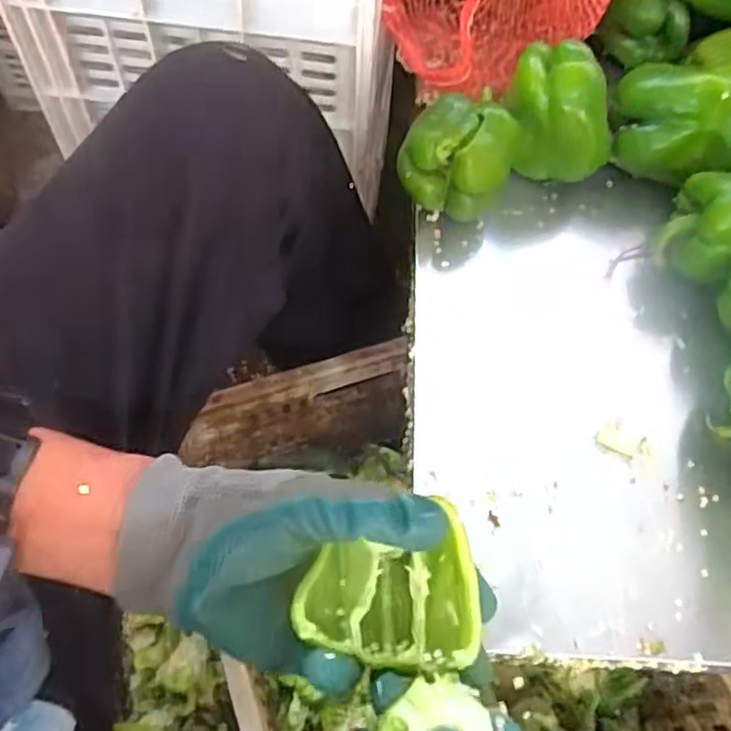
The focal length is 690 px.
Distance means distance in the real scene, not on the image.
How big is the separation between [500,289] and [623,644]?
255 mm

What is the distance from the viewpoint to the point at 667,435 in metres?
0.469

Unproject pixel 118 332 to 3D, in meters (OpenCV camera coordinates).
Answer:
(-0.145, -0.019, 0.403)

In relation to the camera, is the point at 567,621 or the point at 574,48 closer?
the point at 567,621

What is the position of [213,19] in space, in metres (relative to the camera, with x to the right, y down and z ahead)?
(-0.114, -0.258, 0.514)

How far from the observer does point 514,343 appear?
0.500 metres

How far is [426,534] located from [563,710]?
350 mm

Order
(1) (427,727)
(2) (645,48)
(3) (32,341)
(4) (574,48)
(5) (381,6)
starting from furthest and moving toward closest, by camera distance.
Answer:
(2) (645,48) > (5) (381,6) > (4) (574,48) > (3) (32,341) > (1) (427,727)

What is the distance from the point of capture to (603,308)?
1.732 ft

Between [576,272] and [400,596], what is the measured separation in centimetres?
31.1

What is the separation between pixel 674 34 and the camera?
0.605 m

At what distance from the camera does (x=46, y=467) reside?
32.5cm

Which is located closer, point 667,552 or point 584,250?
point 667,552

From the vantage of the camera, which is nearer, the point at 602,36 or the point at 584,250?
the point at 584,250

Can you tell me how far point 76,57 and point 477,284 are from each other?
1.227 ft

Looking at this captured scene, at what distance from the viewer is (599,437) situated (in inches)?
18.17

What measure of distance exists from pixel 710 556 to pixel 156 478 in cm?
33.5

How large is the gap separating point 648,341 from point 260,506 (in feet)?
1.100

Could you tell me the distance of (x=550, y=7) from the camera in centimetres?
54.4

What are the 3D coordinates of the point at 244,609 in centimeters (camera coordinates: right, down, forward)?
(-5.8, 11.8, 33.3)

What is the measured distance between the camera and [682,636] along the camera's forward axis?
40.1cm

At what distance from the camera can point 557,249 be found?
549mm

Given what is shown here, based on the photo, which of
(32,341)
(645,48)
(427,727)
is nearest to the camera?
(427,727)
